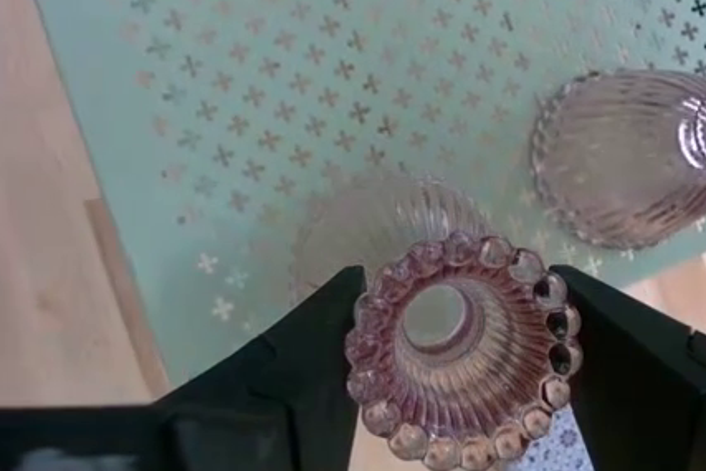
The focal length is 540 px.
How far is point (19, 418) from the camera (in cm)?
3.4
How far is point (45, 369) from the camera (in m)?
0.284
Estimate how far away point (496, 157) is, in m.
0.198
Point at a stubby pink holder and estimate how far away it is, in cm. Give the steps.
Pixel: (458, 397)
Edge pixels: (356, 319), (567, 386)
Size in pixels = sqrt((567 - 356)^2 + (386 - 319)^2) = 221 px
Real size: about 3.5 cm
Distance from the camera = focal length * real size / size in pixels = 540 * 3.5 / 221 = 8.6 cm
